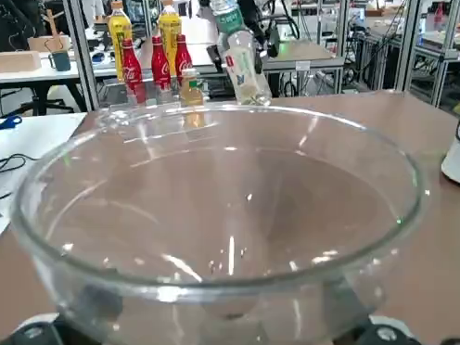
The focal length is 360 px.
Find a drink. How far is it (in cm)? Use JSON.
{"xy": [118, 24], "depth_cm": 102.4}
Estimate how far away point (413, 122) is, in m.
1.111
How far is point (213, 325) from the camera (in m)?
0.083
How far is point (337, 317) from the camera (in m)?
0.093
